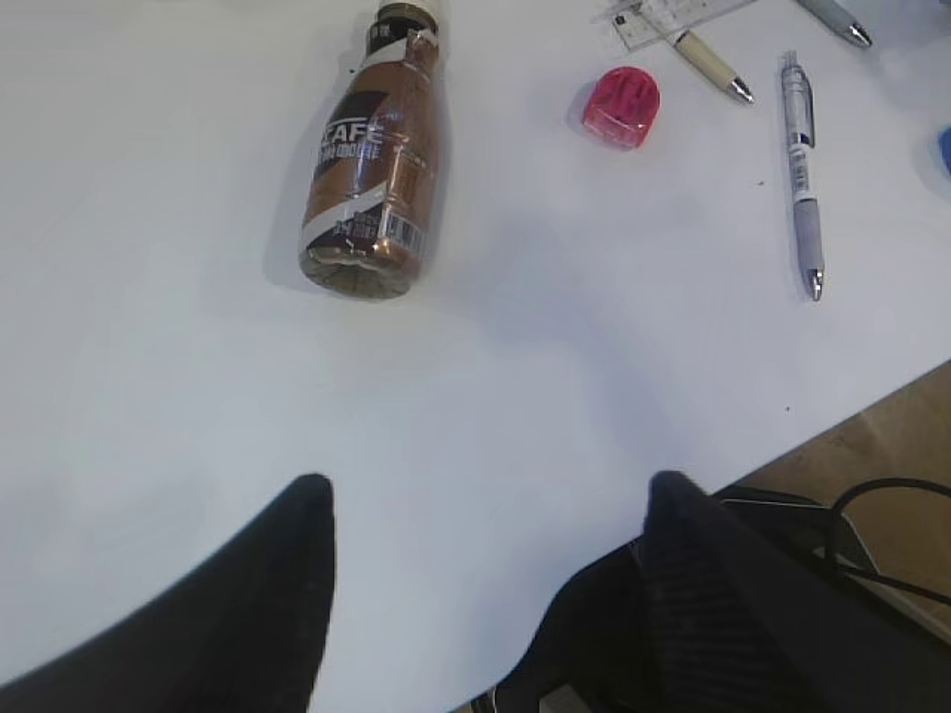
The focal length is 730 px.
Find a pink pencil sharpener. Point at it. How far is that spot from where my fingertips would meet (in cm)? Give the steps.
Where the fingertips would meet: at (490, 524), depth ≈ 12.0 cm
Pink pencil sharpener: at (621, 107), depth ≈ 39.5 cm
Ahead = object depth − fingertip depth = 39.5 − 12.0 = 27.5 cm
Right of the fingertips ≈ 7.6 cm
Down from the fingertips ≈ -15.3 cm
Straight-line distance = √(ahead² + right² + down²) = √(27.5² + 7.6² + (-15.3)²) = 32.4 cm
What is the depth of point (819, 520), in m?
0.985
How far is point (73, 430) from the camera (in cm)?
34.8
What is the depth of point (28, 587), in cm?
32.9
